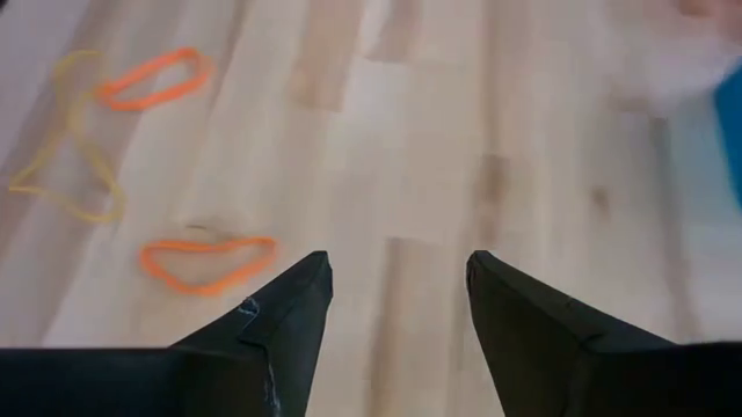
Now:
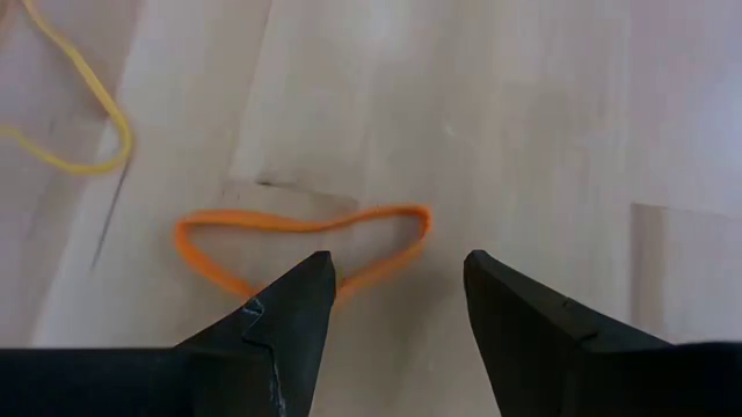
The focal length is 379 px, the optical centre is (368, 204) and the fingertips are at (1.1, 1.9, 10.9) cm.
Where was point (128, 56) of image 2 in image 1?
[126, 151]
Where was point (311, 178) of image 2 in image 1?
[217, 224]
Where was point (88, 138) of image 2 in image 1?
[99, 201]
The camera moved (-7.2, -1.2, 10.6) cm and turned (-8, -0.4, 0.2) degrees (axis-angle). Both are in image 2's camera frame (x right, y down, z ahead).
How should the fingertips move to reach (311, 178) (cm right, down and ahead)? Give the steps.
In image 1: (217, 224)
Lens distortion: small
With the camera's turn undone = (217, 224) rotated by (8, 0.4, -0.2) degrees = (220, 172)
Disparity in x = 220 - 311 = -91 px
Pixels from centre = 220 - 368 = -148 px
Depth = (focal length × move right - pixels from centre × move ahead) / disparity = (379 × (-7.2) - (-148) × 10.6) / (-91) = (-2728.8 - (-1568.8)) / (-91) = -1160 / (-91) = 12.7 cm
Right of the camera = (x - centre x) × depth / focal length = (311 - 368) × 12.7 / 379 = -1.9 cm
Down from the camera = (y - centre y) × depth / focal length = (178 - 204) × 12.7 / 379 = -0.9 cm
Offset = (right, down, depth) - fingertips = (-1.9, -0.9, 12.7) - (1.1, 1.9, 10.9) = (-3.0, -2.8, 1.8) cm
Between the fingers? no
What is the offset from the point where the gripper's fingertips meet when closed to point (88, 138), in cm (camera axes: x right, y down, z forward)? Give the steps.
In image 1: (99, 201)
Lens distortion: small, but the shift is too small to rely on once the turn is undone
Depth ≈ 12.6 cm
Right of the camera ≈ -9.5 cm
Down from the camera ≈ -2.2 cm
Offset = (right, down, depth) - fingertips = (-9.5, -2.2, 12.6) - (1.1, 1.9, 10.9) = (-10.6, -4.1, 1.7) cm
Between the fingers? no
